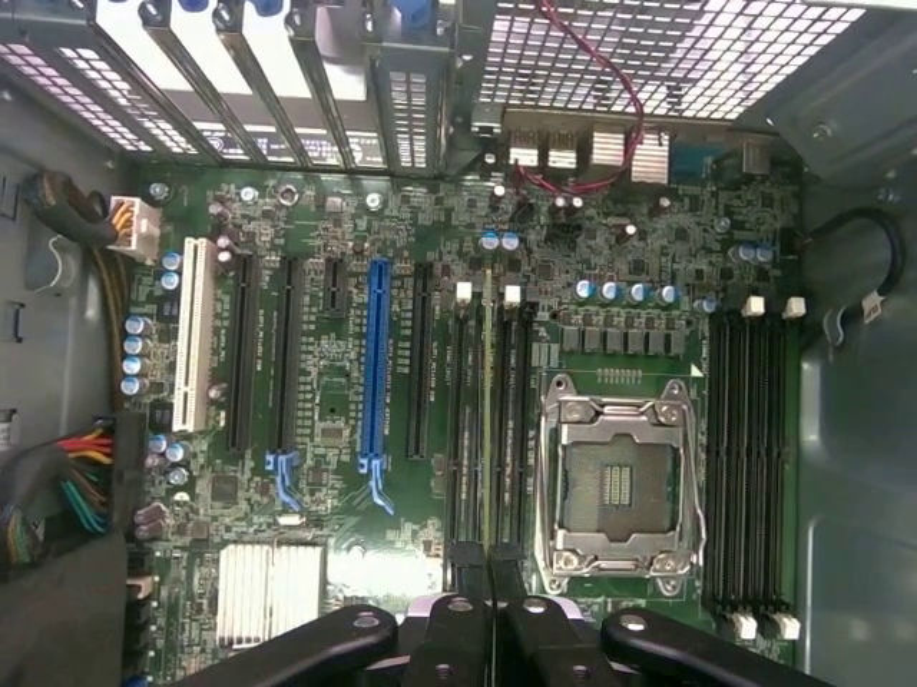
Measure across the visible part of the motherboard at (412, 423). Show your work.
Physical span ~ 30.3 cm
Edge pixels: (149, 424), (793, 422)
Span in pixels = sqrt((793 - 149)**2 + (424 - 422)**2) = 644 px
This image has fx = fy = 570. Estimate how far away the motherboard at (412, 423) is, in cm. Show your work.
Depth = focal length * physical span / span in pixels = 570 * 30.3 / 644 = 26.8 cm
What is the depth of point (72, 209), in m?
0.202
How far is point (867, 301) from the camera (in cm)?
23.6
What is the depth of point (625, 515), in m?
0.263
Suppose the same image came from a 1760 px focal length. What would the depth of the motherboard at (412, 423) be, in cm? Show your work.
Depth = focal length * physical span / span in pixels = 1760 * 30.3 / 644 = 82.8 cm
